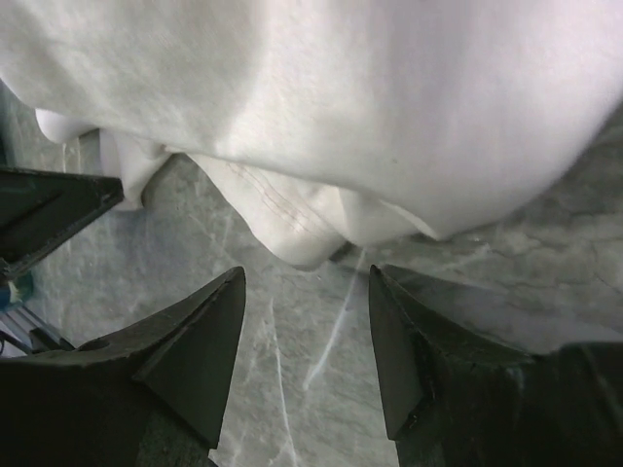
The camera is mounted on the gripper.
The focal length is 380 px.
**Question:** Which has the lower depth value, the point at 143,176 or the point at 341,346?
**Answer:** point at 341,346

**Question:** Distance from camera: which is greater, the point at 166,284 or the point at 123,277?
**Answer:** point at 123,277

**Question:** How much farther from the viewer is the point at 243,445 than the point at 251,94 (mm)? No need to be exact. Digits only.
**Answer:** 157

**Question:** What distance separates the point at 159,255 from the camera (mm)? No need to be exact. Digits only.
**Answer:** 256

**Question:** Between the point at 166,284 and the point at 143,176, how far is it (mm)? No need to be exact. Digits only.
**Answer:** 75

